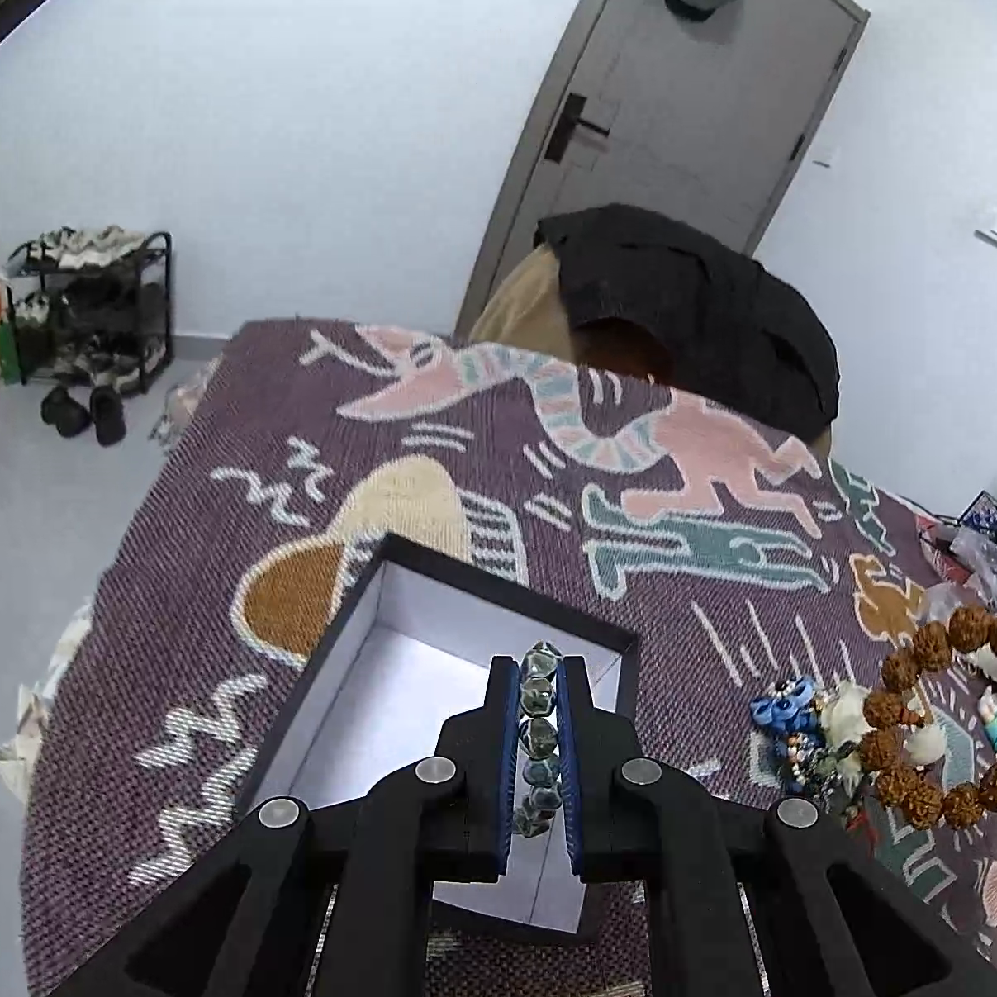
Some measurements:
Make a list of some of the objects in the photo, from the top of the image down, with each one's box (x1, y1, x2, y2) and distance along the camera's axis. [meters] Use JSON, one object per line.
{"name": "black jacket", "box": [537, 204, 839, 441], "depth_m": 0.606}
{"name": "black shoe", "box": [89, 386, 126, 447], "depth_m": 1.064}
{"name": "cardboard box", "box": [239, 534, 639, 941], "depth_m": 0.217}
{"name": "blue figurine", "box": [750, 677, 837, 795], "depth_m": 0.229}

